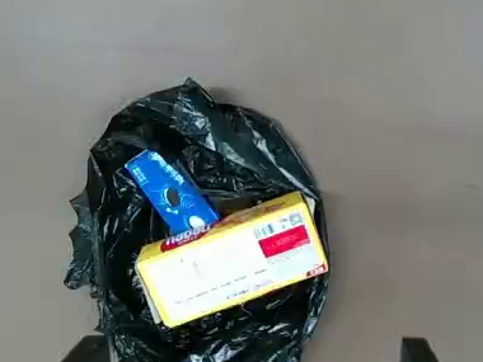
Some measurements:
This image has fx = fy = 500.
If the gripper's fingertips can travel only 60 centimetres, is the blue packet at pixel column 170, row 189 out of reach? No.
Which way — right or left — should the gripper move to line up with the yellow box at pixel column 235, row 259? Left.
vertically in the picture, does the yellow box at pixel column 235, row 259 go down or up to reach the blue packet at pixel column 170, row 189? Up.
